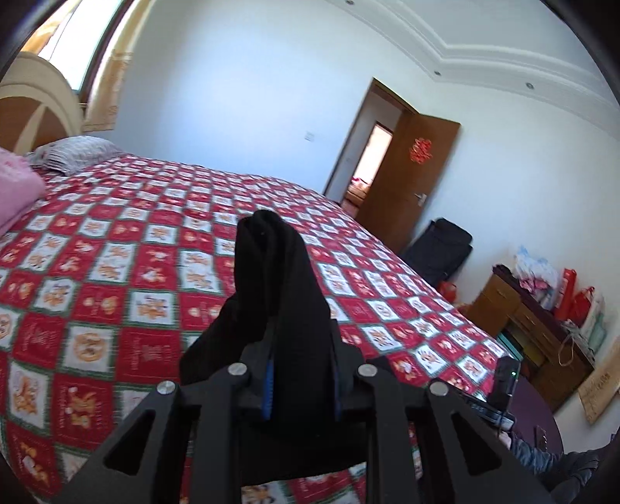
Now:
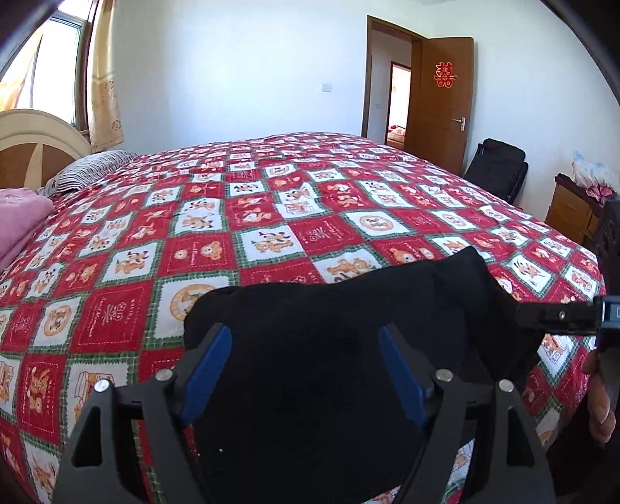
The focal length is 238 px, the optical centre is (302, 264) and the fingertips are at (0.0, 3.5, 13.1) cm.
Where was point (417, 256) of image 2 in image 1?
[350, 341]
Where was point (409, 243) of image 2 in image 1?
[346, 330]
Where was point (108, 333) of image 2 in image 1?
[152, 370]
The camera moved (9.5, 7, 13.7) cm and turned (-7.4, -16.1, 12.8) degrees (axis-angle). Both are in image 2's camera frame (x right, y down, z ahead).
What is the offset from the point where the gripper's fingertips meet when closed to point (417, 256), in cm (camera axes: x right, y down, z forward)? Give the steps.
Match in image 1: (350, 341)
Lens distortion: too large to triangulate
Depth by eye: about 28.3 cm
Right of the camera: about 14.9 cm
Down from the camera: about -1.0 cm
Offset = (right, down, depth) - fingertips = (14.9, -1.0, 28.3) - (0.0, 3.5, 13.1) = (14.9, -4.5, 15.2) cm
Would closing now pinch that exact spot? no
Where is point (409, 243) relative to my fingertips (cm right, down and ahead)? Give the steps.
Match in image 1: (346, 330)
Lens distortion: too large to triangulate
Depth by eye: about 30.7 cm
Right of the camera: about 14.9 cm
Down from the camera: about -2.9 cm
Offset = (right, down, depth) - fingertips = (14.9, -2.9, 30.7) - (0.0, 3.5, 13.1) = (14.9, -6.4, 17.6) cm
Would closing now pinch that exact spot? no
